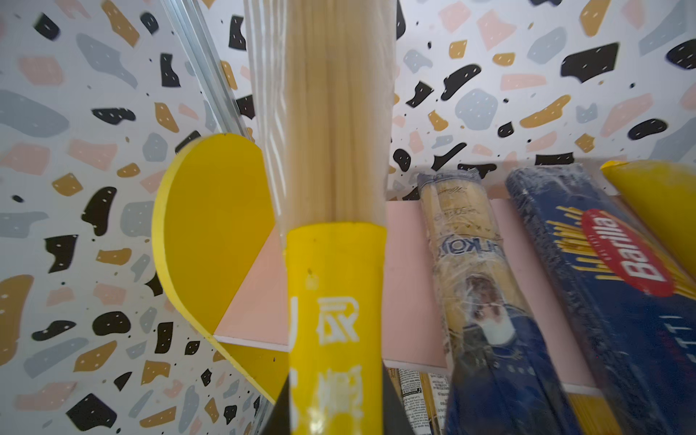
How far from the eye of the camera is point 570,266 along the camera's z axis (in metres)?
0.185

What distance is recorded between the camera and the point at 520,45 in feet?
1.006

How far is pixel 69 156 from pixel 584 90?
0.625m

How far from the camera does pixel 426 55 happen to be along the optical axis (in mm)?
334

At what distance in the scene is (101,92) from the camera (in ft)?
0.940

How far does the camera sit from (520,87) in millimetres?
333

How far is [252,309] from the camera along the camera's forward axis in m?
0.247

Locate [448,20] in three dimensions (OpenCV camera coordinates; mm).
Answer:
(132, -244, 307)

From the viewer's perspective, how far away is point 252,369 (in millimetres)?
299

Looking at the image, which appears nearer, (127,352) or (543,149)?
(127,352)

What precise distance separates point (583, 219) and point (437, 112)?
241 mm

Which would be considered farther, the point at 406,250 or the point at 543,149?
the point at 543,149

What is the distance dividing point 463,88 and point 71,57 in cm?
47.2

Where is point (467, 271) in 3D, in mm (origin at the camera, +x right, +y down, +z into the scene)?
(99, 33, 196)

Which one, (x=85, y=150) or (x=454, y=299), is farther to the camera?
(x=85, y=150)

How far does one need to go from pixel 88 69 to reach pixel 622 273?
1.726 feet

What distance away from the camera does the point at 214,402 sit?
0.467 metres
